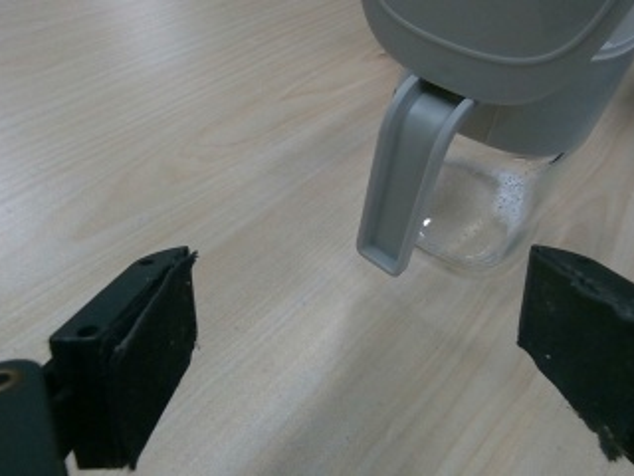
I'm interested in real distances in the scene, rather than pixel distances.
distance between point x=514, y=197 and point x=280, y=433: 17.5cm
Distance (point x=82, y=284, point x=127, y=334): 14.2cm
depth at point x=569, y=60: 10.4cm
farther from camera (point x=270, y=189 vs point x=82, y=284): Point x=270, y=189
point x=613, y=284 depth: 7.7cm
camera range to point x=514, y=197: 23.7cm
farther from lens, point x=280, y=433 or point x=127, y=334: Point x=280, y=433
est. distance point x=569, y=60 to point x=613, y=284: 6.0cm
